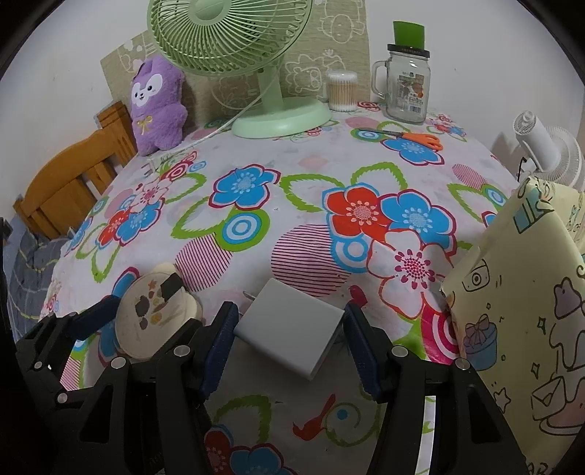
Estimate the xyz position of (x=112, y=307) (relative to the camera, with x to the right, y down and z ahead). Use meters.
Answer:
(-0.146, 0.047, 0.137)

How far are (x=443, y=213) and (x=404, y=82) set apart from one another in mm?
247

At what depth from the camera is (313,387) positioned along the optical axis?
10.5cm

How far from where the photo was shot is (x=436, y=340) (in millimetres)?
107

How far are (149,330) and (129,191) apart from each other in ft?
0.888

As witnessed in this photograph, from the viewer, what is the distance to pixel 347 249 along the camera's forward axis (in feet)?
0.519

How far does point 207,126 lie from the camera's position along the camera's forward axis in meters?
0.390

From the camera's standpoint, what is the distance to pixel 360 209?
182 millimetres

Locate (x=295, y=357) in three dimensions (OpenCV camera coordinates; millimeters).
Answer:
(2, 48, 93)

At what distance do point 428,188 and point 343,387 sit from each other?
7.71 inches

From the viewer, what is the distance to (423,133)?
10.68 inches

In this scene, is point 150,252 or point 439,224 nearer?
point 439,224

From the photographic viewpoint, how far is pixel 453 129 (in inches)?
11.26

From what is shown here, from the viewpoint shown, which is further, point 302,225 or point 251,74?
point 251,74

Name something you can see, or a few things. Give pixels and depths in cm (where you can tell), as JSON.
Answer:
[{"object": "green fan", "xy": [234, 37]}, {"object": "white charger", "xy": [292, 329], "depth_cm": 10.2}, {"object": "glass jar", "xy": [405, 88]}]

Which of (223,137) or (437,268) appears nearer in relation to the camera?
(437,268)

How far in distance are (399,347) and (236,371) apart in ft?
0.298

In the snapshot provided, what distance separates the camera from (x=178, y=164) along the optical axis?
0.974 ft
